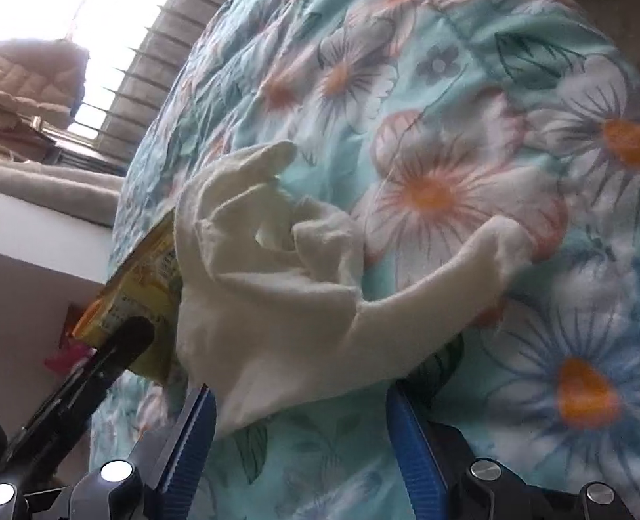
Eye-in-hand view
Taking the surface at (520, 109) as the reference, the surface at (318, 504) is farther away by 0.028 m.
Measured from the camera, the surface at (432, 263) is 0.127 m away.
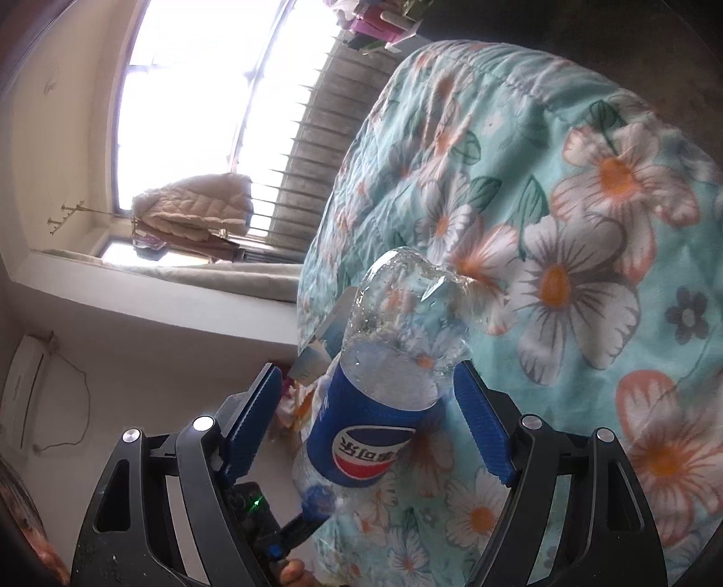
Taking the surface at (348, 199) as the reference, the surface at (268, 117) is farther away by 1.380 m.
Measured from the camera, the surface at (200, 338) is 1.374 m away.
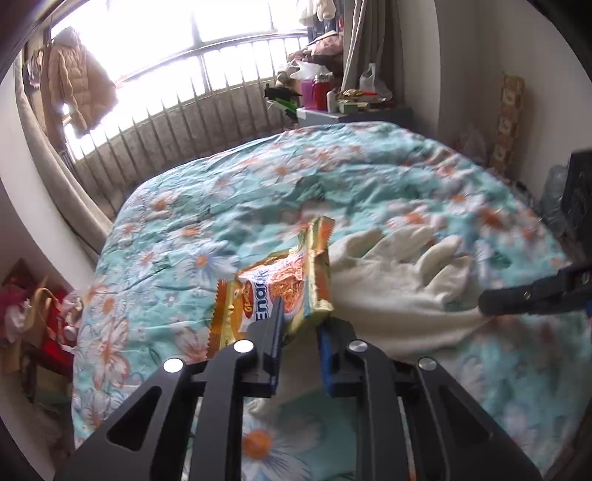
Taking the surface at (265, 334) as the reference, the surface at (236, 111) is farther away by 1.672 m.
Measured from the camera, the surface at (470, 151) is 1.076 m away.
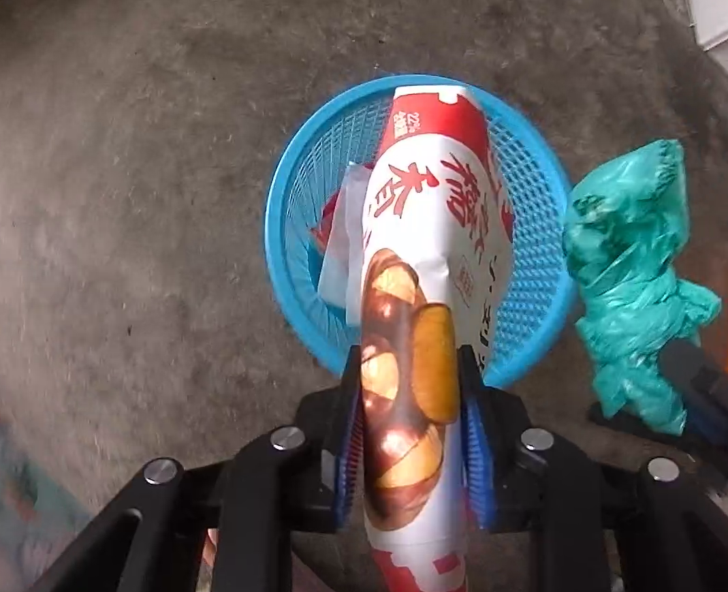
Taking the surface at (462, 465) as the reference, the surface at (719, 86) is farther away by 0.598 m.
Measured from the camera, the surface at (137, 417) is 0.447 m away.
